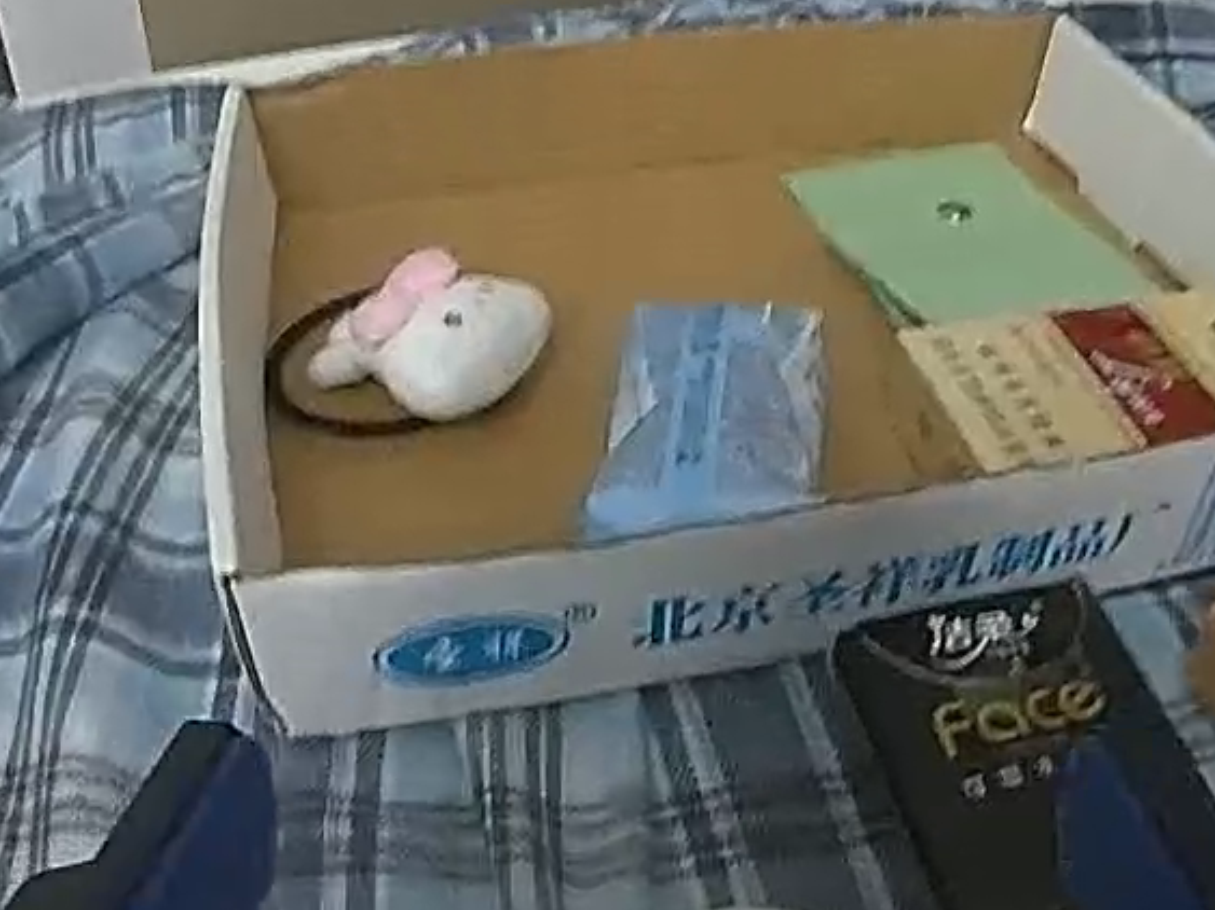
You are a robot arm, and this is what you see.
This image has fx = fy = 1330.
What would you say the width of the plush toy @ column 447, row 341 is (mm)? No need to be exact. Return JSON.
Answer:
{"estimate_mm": 40}
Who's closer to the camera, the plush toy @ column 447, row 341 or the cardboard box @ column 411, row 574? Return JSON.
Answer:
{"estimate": "cardboard box"}
